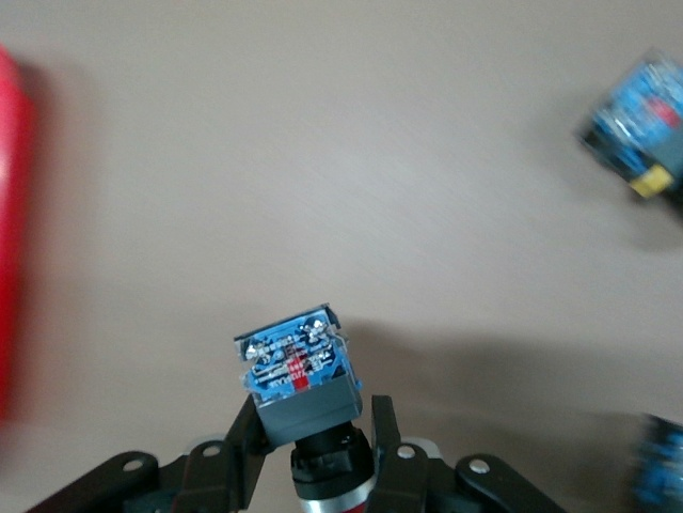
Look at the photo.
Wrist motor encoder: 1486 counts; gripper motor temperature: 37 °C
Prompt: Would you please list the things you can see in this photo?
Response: Black gripper fingers, three small blue parts, a black cylinder with a silver ring, a red object, a pale surface

Prompt: Given the spot at pixel (493, 480) and the spot at pixel (416, 193), return the one closer to the camera.
Response: The spot at pixel (493, 480).

Prompt: Along the viewing direction, how far away is the point at (333, 470), in inches?
Response: 5.3 inches.

Prompt: Estimate the distance that separates the point at (333, 470) and the spot at pixel (384, 345). Report lengths in inches.
Response: 3.0 inches.

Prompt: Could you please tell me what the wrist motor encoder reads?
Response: 1486 counts

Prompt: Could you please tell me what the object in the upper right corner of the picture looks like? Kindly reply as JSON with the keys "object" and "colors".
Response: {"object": "small boxy part with a clear cover, possibly an electrical component", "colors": ["blue", "red", "yellow", "gray"]}

Prompt: Determine the distance from the spot at pixel (493, 480) to the spot at pixel (490, 261). Report lengths in inches.
Response: 4.4 inches.

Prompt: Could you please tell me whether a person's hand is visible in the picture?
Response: No, there isn't one.

